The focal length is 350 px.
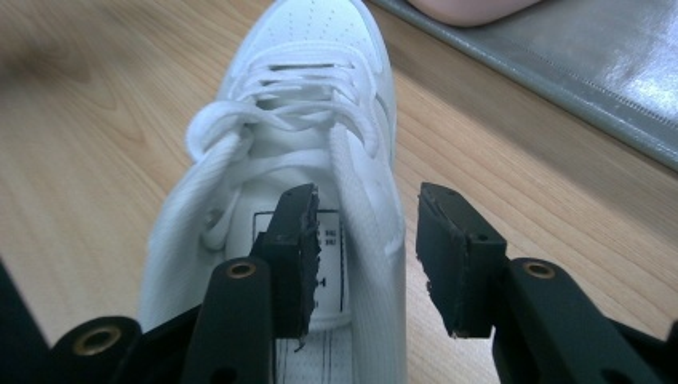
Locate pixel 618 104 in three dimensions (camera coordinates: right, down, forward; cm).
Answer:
(17.5, -5.5, 21.4)

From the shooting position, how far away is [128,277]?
18.7 centimetres

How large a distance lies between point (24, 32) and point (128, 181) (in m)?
0.186

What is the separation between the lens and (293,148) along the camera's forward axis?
137 mm

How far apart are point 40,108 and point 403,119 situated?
0.254m

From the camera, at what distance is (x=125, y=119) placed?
0.235 m

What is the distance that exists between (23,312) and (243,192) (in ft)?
0.507

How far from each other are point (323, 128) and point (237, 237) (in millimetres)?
52

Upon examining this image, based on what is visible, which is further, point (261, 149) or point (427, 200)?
point (261, 149)

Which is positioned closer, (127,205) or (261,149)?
(261,149)

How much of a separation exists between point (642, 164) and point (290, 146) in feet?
0.676

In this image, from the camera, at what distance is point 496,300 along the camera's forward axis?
2.91 inches

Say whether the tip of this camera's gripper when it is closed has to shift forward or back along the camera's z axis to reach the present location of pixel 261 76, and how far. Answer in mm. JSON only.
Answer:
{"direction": "forward", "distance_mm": 51}

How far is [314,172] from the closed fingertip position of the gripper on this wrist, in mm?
28

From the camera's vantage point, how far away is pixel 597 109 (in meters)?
0.212

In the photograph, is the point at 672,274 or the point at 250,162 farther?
the point at 672,274

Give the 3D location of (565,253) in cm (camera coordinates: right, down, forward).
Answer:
(11.9, 3.2, 18.0)

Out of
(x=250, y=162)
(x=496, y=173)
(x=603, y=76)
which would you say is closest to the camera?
(x=250, y=162)

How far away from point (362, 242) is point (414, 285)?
0.346ft

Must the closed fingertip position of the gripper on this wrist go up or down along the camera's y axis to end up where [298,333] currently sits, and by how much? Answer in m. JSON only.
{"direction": "down", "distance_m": 0.023}

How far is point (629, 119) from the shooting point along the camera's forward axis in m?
0.208

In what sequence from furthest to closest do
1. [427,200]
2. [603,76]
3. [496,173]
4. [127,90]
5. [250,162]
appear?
[127,90], [603,76], [496,173], [250,162], [427,200]

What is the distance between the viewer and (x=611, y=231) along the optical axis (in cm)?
18.4

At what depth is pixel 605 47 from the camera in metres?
0.238

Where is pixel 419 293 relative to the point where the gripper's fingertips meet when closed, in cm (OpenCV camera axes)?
(3.3, 4.3, 6.3)

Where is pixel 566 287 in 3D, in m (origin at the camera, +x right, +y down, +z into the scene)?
(0.043, 0.018, 0.065)

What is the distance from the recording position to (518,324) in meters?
0.063
